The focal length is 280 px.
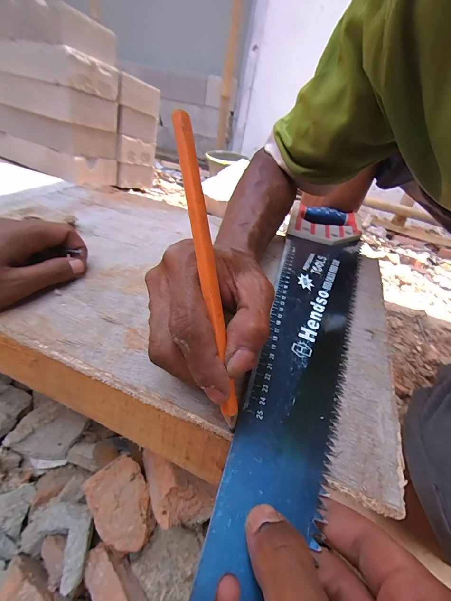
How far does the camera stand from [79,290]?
242mm

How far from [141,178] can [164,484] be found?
125.0 centimetres

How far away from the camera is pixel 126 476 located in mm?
294

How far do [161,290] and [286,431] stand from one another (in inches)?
4.33

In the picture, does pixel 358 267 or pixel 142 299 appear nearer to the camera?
pixel 142 299

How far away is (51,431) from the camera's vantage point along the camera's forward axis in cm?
36.0

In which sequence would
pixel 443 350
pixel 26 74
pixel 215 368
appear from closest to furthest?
pixel 215 368, pixel 443 350, pixel 26 74

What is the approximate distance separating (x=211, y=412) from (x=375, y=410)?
109 millimetres

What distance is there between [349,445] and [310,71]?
8.856 feet

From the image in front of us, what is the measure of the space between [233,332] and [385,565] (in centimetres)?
10.9

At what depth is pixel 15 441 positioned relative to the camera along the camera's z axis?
13.31 inches

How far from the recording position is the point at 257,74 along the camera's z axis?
1.889 meters

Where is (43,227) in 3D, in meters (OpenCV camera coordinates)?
(-0.157, -0.063, 0.238)

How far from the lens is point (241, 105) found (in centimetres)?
196.4

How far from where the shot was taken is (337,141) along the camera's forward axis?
276 mm

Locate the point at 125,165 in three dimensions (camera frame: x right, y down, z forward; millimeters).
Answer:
(-409, -548, 1127)

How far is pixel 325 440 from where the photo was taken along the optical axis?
161 millimetres

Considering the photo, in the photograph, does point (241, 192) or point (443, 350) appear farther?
point (443, 350)

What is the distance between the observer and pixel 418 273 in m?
1.136

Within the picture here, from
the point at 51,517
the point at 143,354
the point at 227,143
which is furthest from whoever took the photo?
the point at 227,143

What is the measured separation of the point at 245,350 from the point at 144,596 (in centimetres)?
30.6

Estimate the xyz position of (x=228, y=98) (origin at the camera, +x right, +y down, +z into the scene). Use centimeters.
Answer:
(1.7, -134.9, 184.4)
